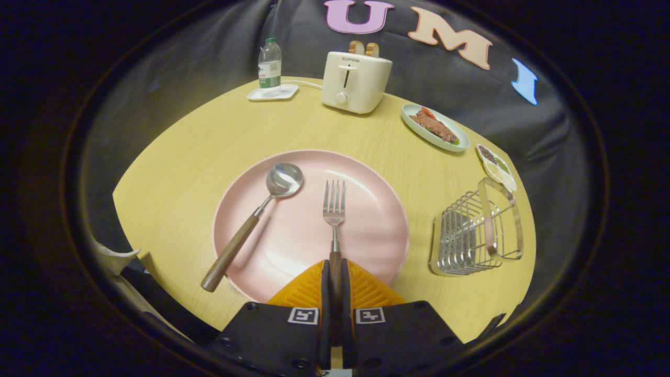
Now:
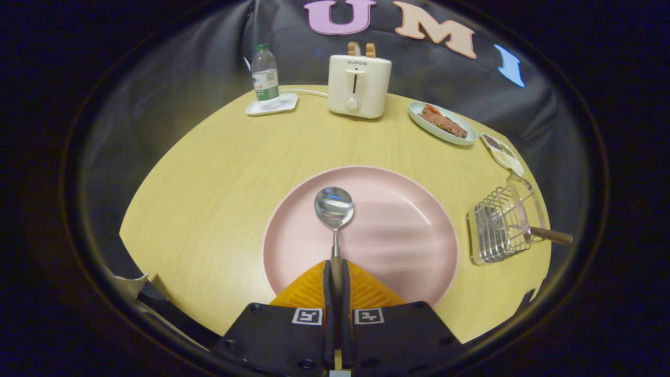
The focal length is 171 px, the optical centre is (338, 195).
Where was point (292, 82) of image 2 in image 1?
[299, 74]
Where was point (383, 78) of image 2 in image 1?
[378, 77]
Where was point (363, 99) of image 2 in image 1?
[352, 94]
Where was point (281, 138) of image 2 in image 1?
[269, 123]
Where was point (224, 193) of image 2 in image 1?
[206, 166]
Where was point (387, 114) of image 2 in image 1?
[378, 112]
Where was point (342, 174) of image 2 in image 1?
[306, 156]
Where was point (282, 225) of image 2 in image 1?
[240, 195]
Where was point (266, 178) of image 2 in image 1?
[244, 156]
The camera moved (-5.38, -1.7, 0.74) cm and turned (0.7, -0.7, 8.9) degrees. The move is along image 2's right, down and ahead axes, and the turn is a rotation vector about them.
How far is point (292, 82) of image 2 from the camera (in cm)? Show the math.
Match in image 1: (299, 74)
Lens distortion: too large to triangulate
Estimated depth: about 59.4 cm
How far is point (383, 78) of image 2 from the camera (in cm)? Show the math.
Match in image 1: (378, 77)
Lens distortion: too large to triangulate
Estimated depth: about 25.5 cm
